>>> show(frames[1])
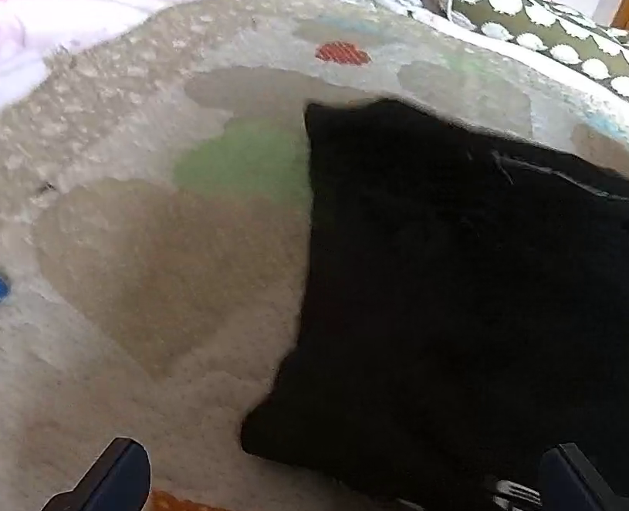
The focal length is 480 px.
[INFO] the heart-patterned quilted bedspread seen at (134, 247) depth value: 7.9 in.
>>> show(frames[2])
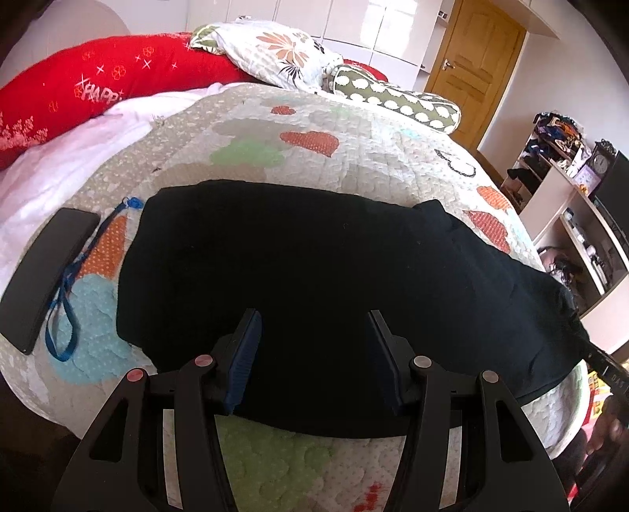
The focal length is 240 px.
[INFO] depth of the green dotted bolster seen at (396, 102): 21.9 in.
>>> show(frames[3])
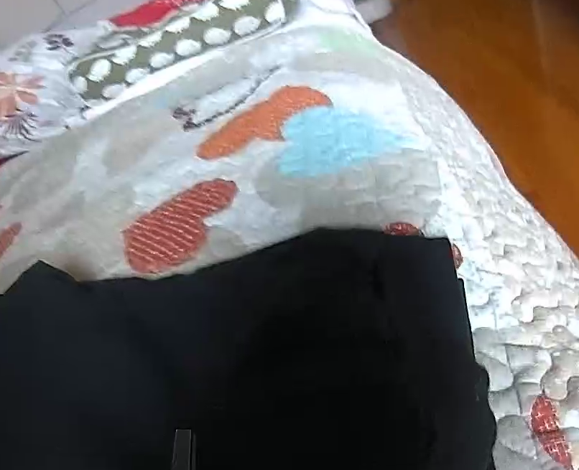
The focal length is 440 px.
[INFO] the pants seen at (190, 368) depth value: 7.3 in.
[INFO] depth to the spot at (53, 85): 30.3 in.
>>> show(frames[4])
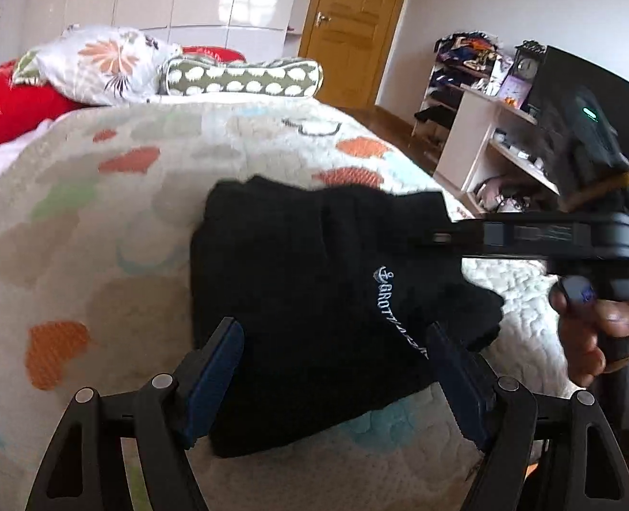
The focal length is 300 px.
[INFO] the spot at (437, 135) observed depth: 81.5 in.
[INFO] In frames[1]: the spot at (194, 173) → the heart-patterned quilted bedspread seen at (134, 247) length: 2.4 in.
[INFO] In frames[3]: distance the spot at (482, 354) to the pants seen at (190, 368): 5.0 in.
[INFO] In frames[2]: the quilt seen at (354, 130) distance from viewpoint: 15.7 in.
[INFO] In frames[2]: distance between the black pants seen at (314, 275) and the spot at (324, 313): 1.0 in.
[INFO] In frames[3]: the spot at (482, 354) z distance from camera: 6.6 in.
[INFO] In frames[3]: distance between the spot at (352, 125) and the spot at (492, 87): 51.8 in.
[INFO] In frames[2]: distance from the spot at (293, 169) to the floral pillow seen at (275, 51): 19.7 in.
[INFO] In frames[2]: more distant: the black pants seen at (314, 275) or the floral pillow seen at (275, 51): The floral pillow.
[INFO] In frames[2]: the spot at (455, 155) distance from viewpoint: 18.3 in.
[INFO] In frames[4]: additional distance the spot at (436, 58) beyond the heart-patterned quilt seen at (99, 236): 59.0 in.
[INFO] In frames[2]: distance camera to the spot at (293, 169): 10.7 in.
